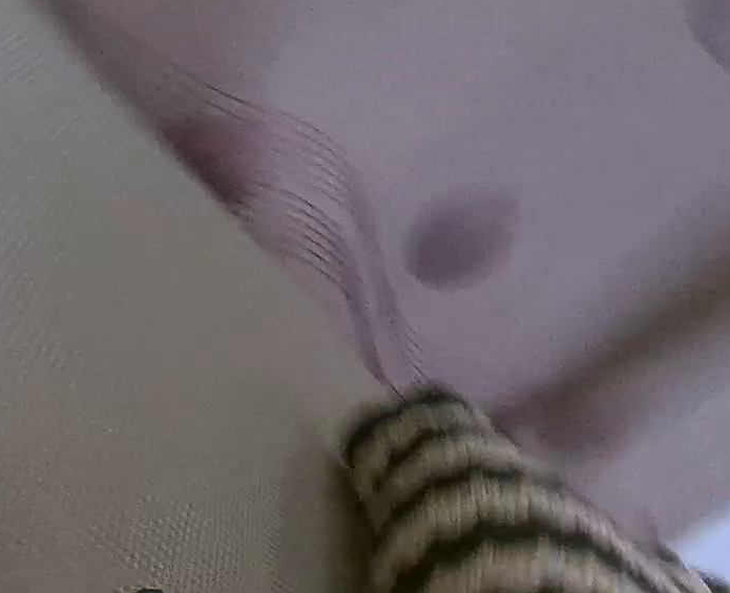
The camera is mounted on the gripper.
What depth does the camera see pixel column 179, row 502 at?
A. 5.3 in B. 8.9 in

B

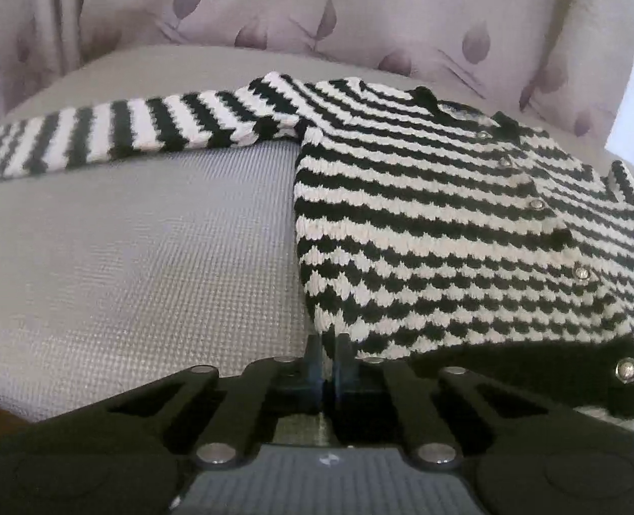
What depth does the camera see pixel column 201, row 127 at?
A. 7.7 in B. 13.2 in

B

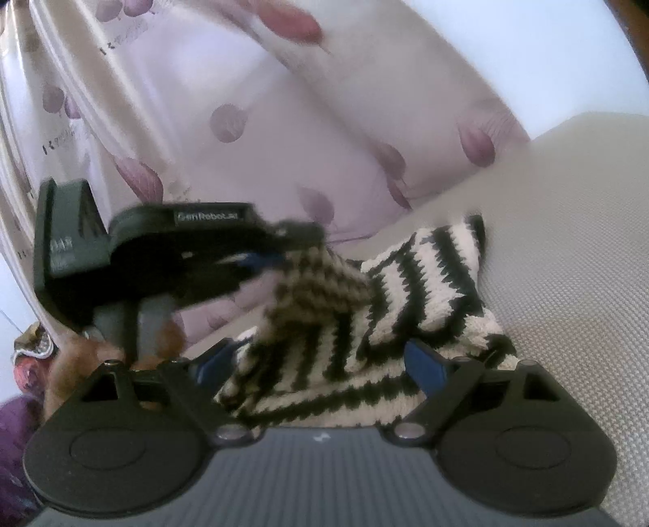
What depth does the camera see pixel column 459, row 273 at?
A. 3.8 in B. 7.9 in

B

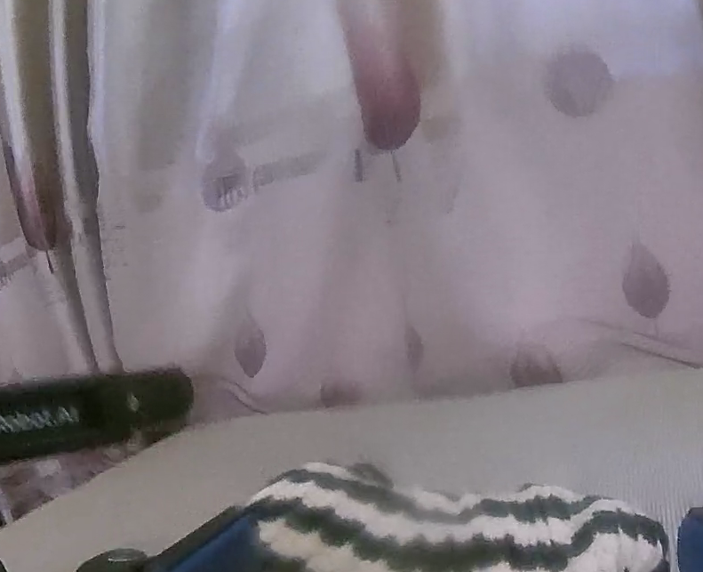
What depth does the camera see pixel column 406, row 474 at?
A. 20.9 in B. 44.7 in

A

